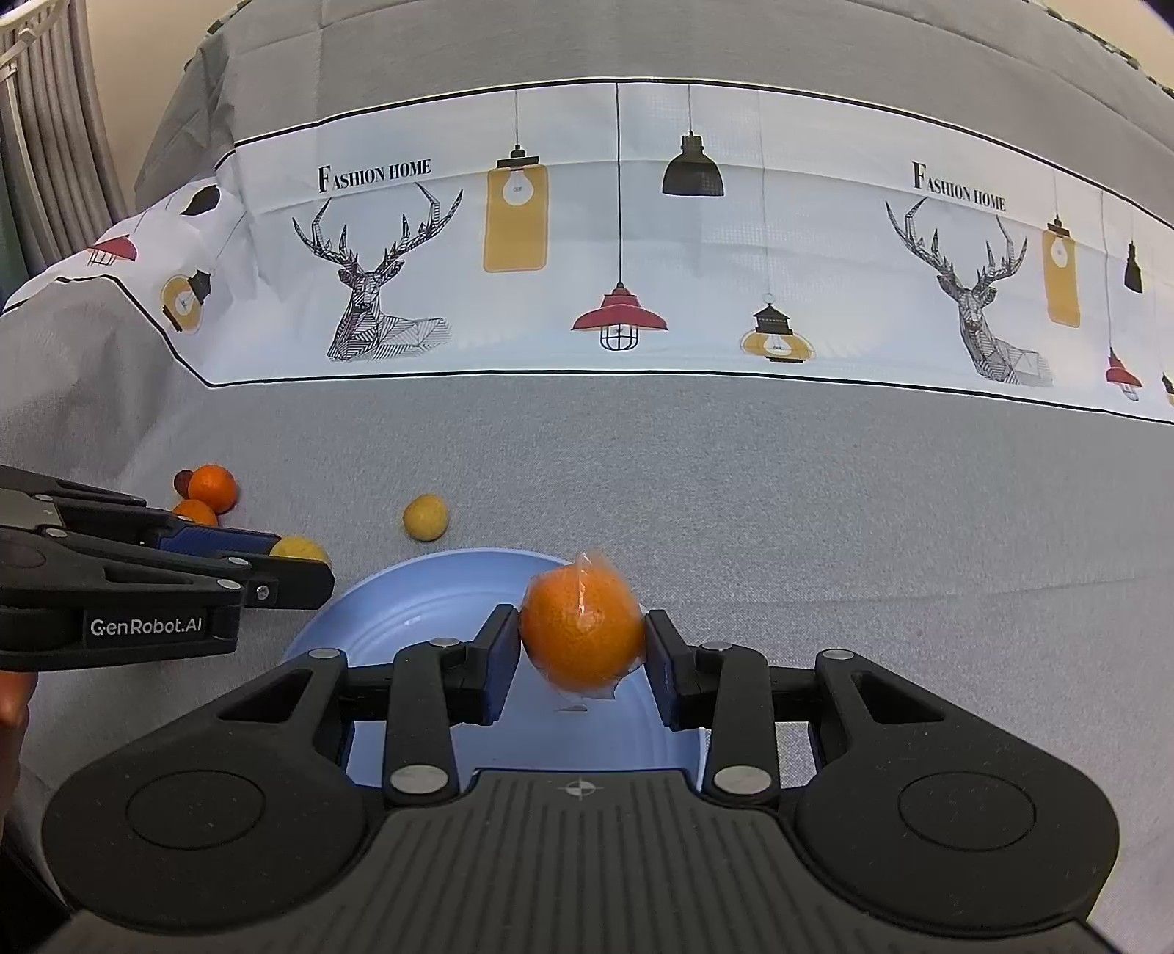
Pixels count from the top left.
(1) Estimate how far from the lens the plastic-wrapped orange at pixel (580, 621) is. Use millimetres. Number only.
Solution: 134
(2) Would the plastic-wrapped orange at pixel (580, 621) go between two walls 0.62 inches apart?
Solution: no
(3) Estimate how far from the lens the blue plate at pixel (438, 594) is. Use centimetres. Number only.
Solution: 27.6
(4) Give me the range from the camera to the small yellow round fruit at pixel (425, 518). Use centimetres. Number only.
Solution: 31.5
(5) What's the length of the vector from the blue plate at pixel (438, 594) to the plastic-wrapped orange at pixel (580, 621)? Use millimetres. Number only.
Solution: 162
